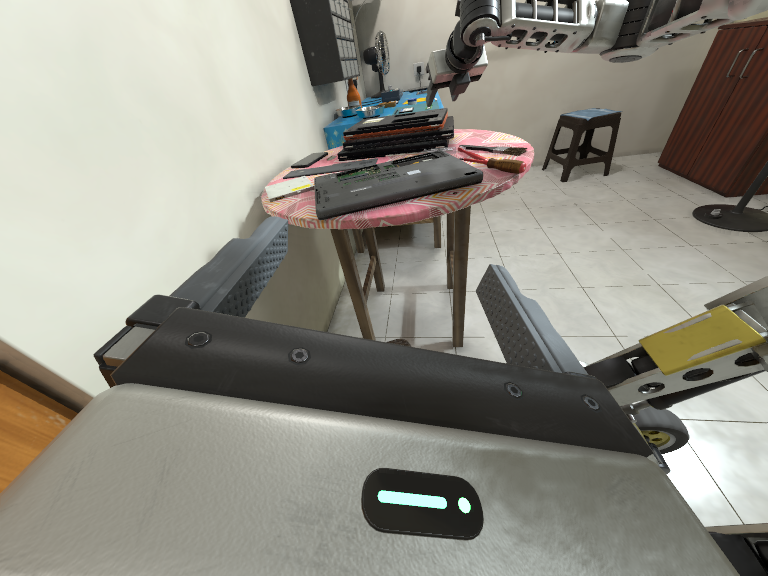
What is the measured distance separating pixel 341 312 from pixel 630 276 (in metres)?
1.430

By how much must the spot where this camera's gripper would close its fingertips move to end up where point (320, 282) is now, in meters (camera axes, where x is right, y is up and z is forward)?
(-0.302, 0.009, 1.126)

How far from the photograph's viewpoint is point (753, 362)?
0.394 metres

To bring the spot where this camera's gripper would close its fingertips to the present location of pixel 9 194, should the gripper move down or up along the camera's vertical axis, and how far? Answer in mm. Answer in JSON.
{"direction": "up", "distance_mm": 102}

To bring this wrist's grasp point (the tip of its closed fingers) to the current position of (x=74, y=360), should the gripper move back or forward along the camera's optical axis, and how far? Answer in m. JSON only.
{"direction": "forward", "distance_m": 0.248}

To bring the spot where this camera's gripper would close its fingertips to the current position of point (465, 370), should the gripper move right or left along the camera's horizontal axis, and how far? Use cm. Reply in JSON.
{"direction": "right", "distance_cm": 1.7}

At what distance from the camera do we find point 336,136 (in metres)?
1.380

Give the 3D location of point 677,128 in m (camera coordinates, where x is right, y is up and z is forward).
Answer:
(2.166, 1.177, 2.000)

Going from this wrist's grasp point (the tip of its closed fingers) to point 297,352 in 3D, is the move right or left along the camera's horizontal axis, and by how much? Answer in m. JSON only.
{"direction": "left", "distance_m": 0.022}

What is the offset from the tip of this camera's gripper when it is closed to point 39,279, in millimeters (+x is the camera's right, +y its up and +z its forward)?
(-471, -5, 216)

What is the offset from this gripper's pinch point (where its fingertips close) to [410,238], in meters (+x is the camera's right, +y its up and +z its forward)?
(0.183, 0.330, 1.751)

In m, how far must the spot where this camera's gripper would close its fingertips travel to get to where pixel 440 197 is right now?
0.483

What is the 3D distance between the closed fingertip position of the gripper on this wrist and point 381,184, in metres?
0.530

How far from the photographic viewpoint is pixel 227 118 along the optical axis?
2.382 feet

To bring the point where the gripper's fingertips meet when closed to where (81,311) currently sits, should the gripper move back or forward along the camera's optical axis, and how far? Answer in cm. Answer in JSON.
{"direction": "forward", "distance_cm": 25.9}

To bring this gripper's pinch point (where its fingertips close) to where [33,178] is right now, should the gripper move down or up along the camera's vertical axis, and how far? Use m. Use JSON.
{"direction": "up", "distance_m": 0.131}

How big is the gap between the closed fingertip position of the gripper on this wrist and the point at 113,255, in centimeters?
54.9

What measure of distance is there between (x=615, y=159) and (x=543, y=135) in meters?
0.686

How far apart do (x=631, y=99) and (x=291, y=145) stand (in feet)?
9.258

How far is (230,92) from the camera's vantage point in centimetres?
74.1
